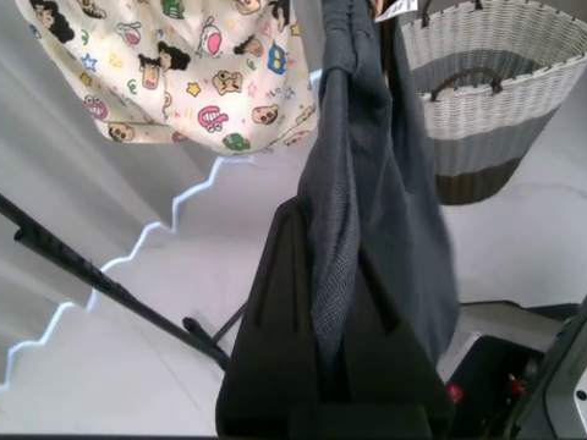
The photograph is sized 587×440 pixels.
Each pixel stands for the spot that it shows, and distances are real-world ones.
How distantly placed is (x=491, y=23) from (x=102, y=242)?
1.413 metres

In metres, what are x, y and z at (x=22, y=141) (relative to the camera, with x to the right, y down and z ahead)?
(-0.774, -0.225, 1.084)

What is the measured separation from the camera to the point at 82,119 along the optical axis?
117.3 centimetres

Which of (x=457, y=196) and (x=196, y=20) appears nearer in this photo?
(x=196, y=20)

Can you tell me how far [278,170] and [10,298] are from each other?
3.375 feet

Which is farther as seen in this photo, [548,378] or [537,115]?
[537,115]

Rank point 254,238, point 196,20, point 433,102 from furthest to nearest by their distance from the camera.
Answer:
point 254,238, point 433,102, point 196,20

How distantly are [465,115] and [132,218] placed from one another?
116.5 cm

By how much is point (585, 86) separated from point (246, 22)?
4.407ft

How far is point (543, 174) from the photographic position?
4.055 feet

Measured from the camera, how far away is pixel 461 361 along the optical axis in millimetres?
769

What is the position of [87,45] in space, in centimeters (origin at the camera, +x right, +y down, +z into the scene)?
(-32.9, -27.8, 61.2)

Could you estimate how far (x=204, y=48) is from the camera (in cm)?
60.3

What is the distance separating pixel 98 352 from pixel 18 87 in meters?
0.853

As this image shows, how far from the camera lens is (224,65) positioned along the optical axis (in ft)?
2.133

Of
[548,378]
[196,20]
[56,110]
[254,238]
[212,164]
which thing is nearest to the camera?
[548,378]

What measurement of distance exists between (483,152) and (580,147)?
45.3cm

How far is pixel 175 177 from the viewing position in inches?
60.10

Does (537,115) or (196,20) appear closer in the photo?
(196,20)

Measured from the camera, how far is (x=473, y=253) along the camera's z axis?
1150 mm

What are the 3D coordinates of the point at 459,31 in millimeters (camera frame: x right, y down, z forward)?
(454, -519, 1103)

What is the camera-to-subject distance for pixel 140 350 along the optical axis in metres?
1.259

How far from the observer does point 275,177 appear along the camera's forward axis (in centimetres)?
152.7
